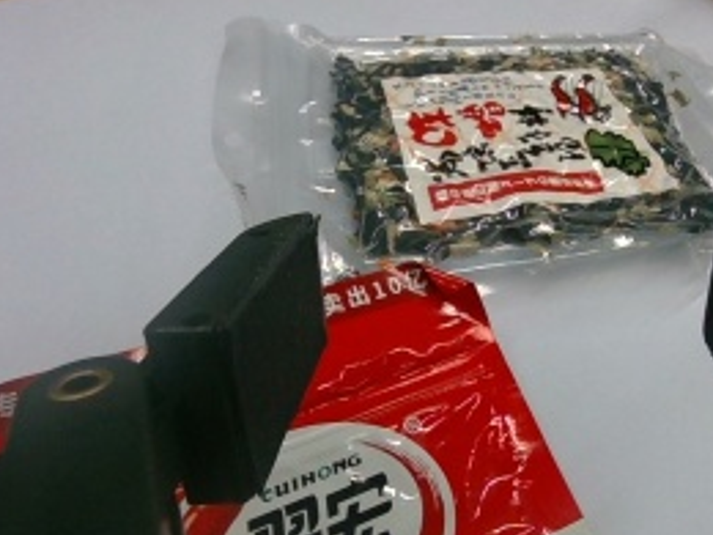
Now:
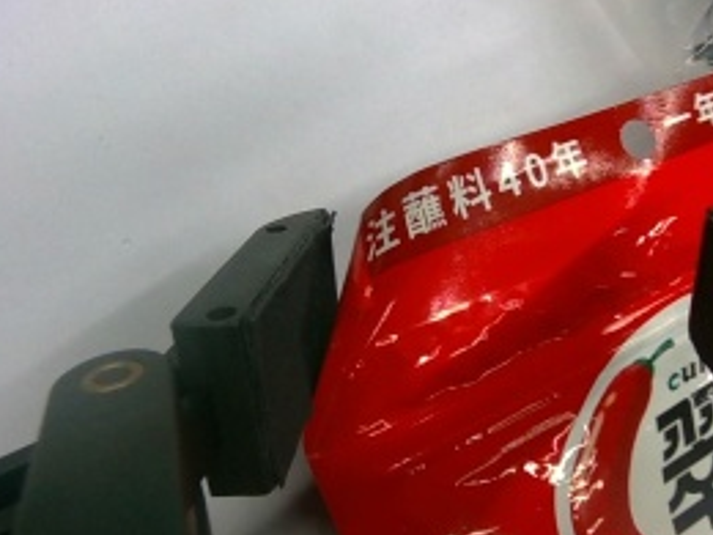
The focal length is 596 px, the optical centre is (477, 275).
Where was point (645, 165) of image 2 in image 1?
hidden
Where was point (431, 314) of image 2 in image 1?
hidden
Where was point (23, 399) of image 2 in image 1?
out of view
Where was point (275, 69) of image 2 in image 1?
[71, 313]
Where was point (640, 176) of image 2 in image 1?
hidden
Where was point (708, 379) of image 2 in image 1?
[304, 495]
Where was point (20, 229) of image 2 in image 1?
out of view
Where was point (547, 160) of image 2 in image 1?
hidden
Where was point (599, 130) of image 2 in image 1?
hidden
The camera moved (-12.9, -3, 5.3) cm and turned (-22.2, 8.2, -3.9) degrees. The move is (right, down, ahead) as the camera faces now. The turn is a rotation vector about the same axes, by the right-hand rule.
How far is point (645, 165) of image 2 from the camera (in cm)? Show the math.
Match in image 1: hidden, so can't triangulate
Depth ≈ 11.5 cm
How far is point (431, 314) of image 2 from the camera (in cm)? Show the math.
Match in image 1: hidden, so can't triangulate
Depth ≈ 9.9 cm
